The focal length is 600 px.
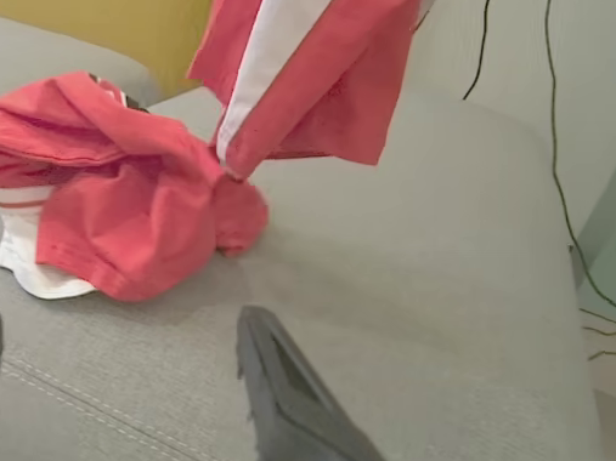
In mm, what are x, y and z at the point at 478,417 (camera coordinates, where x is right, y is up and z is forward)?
(93, -107, 370)

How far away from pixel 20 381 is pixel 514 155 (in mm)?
777

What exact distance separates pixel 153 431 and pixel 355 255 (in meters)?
0.229

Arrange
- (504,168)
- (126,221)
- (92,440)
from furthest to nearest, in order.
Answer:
1. (504,168)
2. (126,221)
3. (92,440)

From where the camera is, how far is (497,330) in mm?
451

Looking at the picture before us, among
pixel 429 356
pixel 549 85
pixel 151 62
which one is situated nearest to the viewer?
pixel 429 356

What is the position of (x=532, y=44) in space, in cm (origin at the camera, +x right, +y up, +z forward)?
(44.5, 38.4, 140.2)

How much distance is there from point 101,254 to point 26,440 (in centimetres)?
11.8

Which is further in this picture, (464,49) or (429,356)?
(464,49)

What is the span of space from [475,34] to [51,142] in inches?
49.03

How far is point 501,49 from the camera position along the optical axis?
4.645ft

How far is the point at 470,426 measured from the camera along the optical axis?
364 millimetres

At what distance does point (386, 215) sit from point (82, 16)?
82.3cm

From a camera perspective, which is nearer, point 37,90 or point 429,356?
point 37,90

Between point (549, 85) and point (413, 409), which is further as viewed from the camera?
point (549, 85)

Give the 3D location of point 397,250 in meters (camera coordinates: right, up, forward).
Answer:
(0.068, -0.016, 0.516)

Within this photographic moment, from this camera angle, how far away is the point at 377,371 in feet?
1.226

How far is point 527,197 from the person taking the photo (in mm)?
761

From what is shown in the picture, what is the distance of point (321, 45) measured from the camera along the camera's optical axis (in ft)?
0.976

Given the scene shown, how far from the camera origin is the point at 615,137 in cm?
141.9

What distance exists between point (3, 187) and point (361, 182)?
0.379 m

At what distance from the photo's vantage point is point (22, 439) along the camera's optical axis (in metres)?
0.308

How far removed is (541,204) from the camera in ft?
2.502
